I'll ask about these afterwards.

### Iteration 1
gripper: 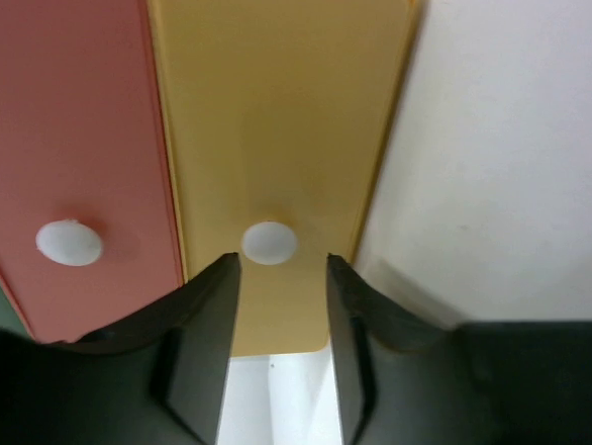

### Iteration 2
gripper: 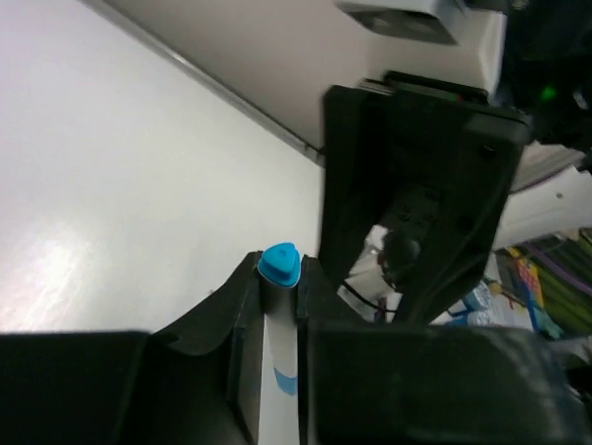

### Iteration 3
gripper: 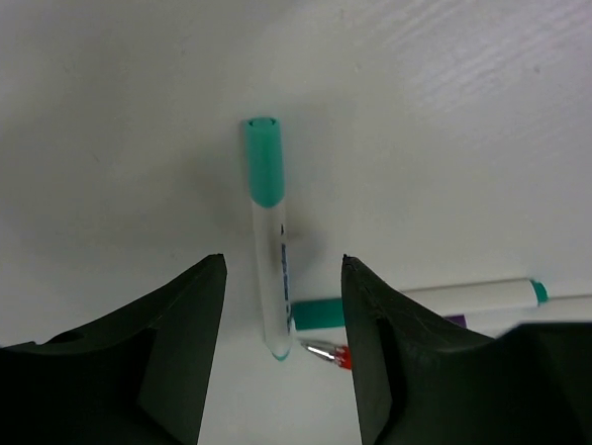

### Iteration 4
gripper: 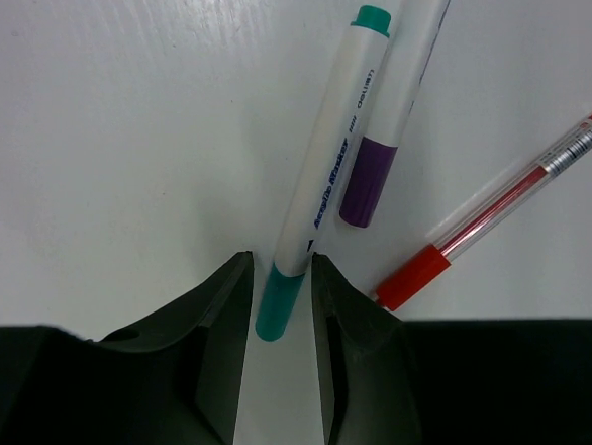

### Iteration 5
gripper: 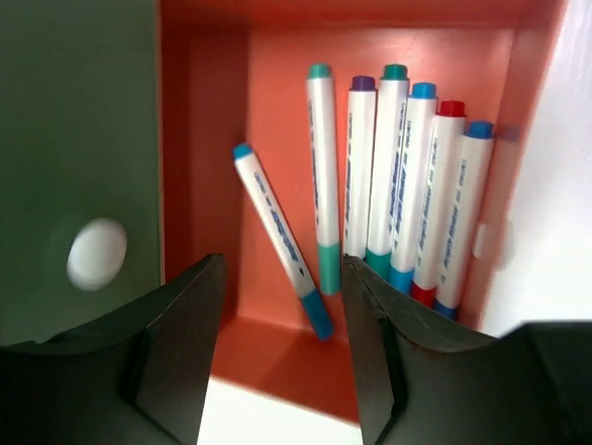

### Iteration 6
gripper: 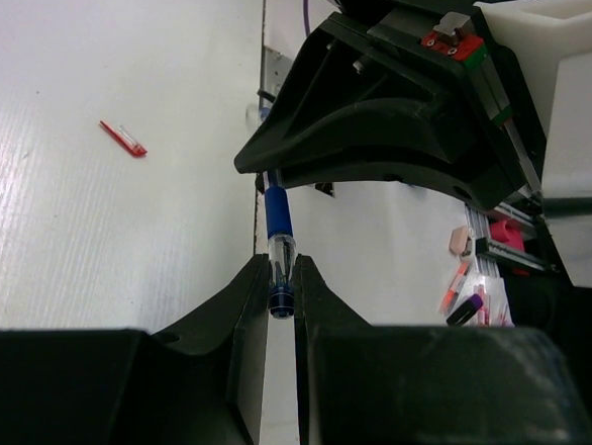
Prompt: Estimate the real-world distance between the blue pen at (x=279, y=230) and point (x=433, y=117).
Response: roughly 0.075 meters

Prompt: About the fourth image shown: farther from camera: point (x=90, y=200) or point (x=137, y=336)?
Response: The more distant is point (x=90, y=200).

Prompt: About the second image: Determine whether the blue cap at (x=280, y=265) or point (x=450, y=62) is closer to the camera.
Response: The blue cap at (x=280, y=265) is closer.

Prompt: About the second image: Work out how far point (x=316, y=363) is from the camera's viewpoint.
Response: 0.040 meters or so.

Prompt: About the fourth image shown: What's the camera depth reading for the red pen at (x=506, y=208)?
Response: I'd estimate 0.148 meters.

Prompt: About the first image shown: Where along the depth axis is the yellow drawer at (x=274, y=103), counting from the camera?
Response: 0.119 meters, roughly.

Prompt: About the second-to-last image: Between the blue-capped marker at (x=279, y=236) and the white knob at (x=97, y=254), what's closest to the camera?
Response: the white knob

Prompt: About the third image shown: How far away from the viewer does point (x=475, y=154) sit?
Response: Point (x=475, y=154) sits about 0.152 meters away.

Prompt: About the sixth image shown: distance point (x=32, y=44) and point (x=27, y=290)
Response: That's roughly 0.230 meters.

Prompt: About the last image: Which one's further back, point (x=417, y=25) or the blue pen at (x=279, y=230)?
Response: That's the blue pen at (x=279, y=230).

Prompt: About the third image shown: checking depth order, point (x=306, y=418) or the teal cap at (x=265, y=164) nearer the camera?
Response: I'd say the teal cap at (x=265, y=164).

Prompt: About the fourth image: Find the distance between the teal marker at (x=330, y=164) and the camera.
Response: 0.132 meters.

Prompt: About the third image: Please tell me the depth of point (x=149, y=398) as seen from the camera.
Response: Around 0.079 meters.

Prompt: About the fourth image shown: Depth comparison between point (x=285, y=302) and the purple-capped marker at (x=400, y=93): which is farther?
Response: Farther: point (x=285, y=302)

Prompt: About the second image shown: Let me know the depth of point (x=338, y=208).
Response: I'd say 0.201 meters.

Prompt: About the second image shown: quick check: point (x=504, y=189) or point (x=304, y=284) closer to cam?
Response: It's point (x=304, y=284).

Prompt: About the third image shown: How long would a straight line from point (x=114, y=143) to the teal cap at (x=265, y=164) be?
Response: Estimated: 0.053 meters.

